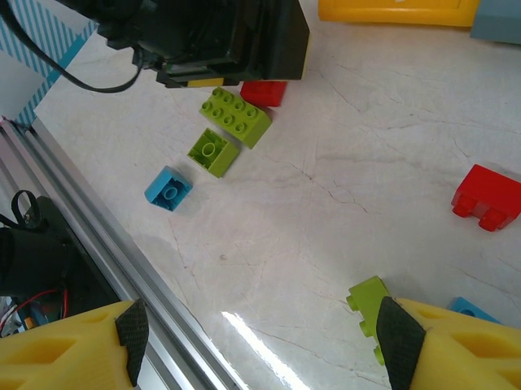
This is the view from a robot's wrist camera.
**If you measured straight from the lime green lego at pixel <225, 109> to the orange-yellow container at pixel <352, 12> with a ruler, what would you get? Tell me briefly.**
approx 13.0 cm

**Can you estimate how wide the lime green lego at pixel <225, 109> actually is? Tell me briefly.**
3.0 cm

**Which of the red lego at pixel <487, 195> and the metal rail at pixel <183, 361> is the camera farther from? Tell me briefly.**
the metal rail

